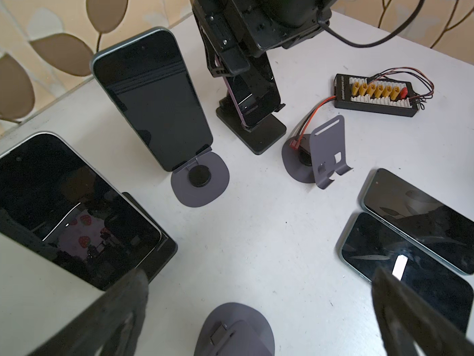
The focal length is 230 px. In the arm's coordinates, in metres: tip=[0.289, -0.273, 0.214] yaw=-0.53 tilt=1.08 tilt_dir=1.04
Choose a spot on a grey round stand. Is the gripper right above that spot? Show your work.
Grey round stand: at (235, 331)
Where the gripper would land: (259, 309)
Error right in the image ≈ -0.018 m
Error up in the image ≈ -0.016 m
Image right, in the arm's axes = (cos(yaw), sin(yaw)) = (cos(-0.53), sin(-0.53)) = (0.863, -0.506)
Image up, in the arm's axes = (-sin(yaw), cos(yaw)) = (0.506, 0.863)
Move = error right × image right + error up × image up = -0.018 × (0.863, -0.506) + (-0.016) × (0.506, 0.863) = (-0.024, -0.005) m
Target = tip + move = (0.289, -0.273) + (-0.024, -0.005) = (0.265, -0.278) m
Length of the move = √((-0.024)² + (-0.005)²) = 0.025 m
Lined up (within 0.02 m)? 0.025 ≥ 0.02, so no
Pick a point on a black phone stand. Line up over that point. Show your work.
Black phone stand: at (260, 138)
Where the gripper would land: (259, 309)
Error right in the image ≈ 0.002 m
Error up in the image ≈ 0.219 m
Image right, in the arm's axes = (cos(yaw), sin(yaw)) = (cos(-0.53), sin(-0.53)) = (0.863, -0.506)
Image up, in the arm's axes = (-sin(yaw), cos(yaw)) = (0.506, 0.863)
Move = error right × image right + error up × image up = 0.002 × (0.863, -0.506) + 0.219 × (0.506, 0.863) = (0.113, 0.188) m
Target = tip + move = (0.289, -0.273) + (0.113, 0.188) = (0.402, -0.085) m
Length of the move = √(0.113² + 0.188²) = 0.219 m
Lined up to begin with (within 0.02 m)? 0.219 ≥ 0.02, so no
